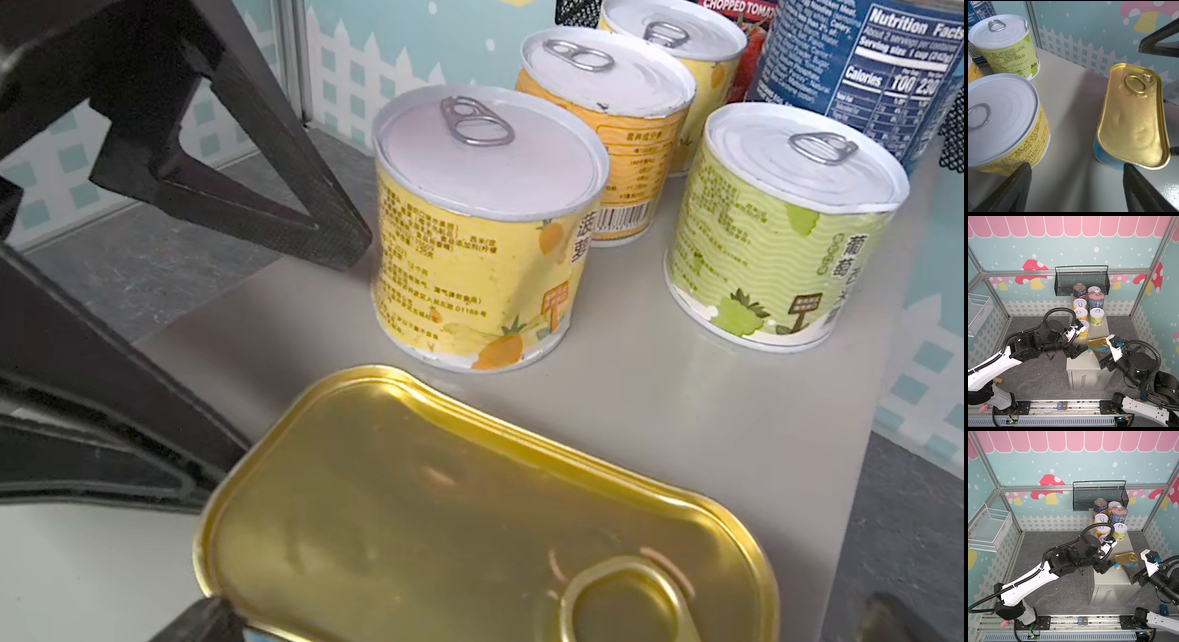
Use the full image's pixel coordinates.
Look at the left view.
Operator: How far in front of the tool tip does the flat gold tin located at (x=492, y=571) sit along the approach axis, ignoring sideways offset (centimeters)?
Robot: About 1.7 cm.
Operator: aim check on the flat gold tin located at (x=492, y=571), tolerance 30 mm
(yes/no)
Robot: Yes.
